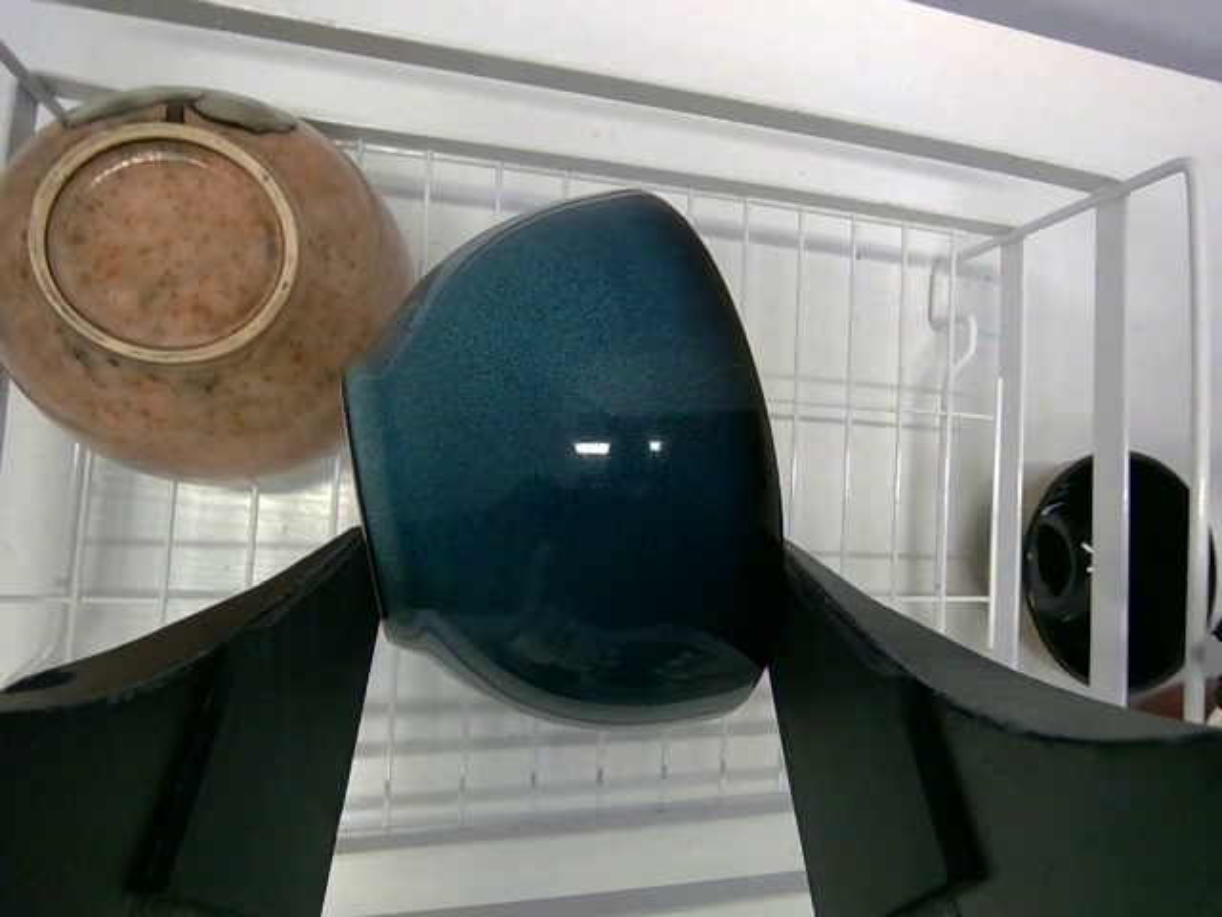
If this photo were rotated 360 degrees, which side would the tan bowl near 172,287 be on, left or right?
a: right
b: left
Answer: b: left
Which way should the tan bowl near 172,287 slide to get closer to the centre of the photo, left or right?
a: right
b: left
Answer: a: right
